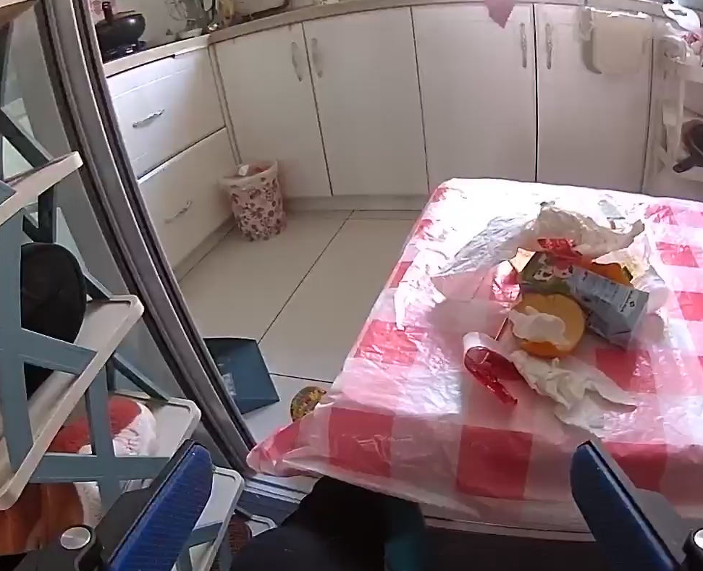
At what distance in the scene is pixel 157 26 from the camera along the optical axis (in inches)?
68.80

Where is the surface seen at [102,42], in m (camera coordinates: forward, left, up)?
(1.208, 0.880, 0.856)

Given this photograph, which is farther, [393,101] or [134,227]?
[393,101]

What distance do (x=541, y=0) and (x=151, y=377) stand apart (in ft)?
4.38

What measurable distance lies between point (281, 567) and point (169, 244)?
4.172 feet

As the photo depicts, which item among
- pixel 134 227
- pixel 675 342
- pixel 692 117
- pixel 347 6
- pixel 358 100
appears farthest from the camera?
pixel 358 100

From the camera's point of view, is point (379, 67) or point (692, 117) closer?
point (692, 117)

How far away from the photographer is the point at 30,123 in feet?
1.26

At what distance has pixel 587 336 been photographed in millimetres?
378

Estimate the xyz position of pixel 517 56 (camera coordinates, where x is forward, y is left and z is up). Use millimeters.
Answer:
(1139, -474, 694)

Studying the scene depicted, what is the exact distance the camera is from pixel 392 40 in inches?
48.99

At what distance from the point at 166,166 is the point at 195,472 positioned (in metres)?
1.40

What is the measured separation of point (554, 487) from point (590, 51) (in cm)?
121.5

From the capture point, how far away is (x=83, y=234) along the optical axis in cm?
49.4

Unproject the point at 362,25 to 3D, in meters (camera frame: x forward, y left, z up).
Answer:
(1.244, -0.018, 0.825)

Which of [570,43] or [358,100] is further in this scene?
[358,100]

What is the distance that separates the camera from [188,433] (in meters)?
0.48

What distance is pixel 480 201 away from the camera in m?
0.64

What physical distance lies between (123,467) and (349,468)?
0.22 meters

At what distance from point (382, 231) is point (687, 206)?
1.04 m

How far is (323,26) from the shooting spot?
1279 millimetres

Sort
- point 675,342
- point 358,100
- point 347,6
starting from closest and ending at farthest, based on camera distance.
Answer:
point 675,342, point 347,6, point 358,100

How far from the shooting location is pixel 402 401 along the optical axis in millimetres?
349
